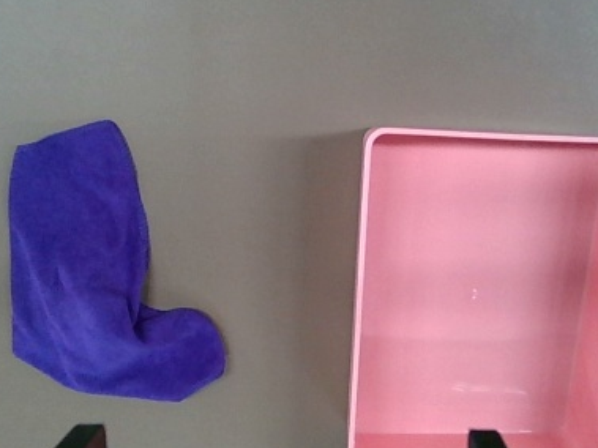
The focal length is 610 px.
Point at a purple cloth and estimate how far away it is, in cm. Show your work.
Pixel: (85, 330)
Edges: (20, 146), (143, 398)
Size in the image = √((143 − 20)² + (398 − 146)²) = 280 px
Real size ≈ 25.3 cm
Distance = focal length × real size / size in the image = 610 × 25.3 / 280 = 55.1 cm
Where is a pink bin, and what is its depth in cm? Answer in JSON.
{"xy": [513, 248], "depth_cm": 56.2}
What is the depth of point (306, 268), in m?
0.559
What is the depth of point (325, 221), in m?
0.549
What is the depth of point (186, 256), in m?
0.551
